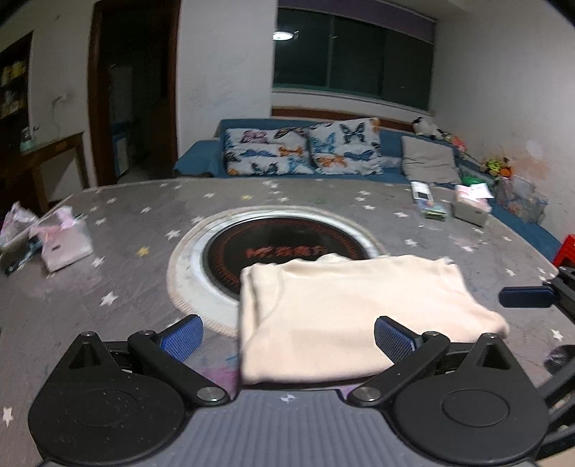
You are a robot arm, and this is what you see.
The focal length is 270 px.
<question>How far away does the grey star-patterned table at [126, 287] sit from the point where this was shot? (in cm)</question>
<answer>28.5 centimeters</answer>
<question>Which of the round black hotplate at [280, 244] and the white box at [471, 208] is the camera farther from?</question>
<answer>The white box</answer>
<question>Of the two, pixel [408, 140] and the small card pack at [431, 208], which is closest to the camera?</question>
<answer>The small card pack at [431, 208]</answer>
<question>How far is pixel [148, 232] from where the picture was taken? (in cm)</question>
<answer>40.2 centimeters</answer>
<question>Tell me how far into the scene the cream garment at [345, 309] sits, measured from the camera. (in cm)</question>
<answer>25.0 centimeters</answer>
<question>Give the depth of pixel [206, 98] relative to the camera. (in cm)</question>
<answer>180.7 centimeters</answer>
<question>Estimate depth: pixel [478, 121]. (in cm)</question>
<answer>197.9 centimeters</answer>
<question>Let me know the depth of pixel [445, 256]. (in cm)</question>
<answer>39.0 centimeters</answer>
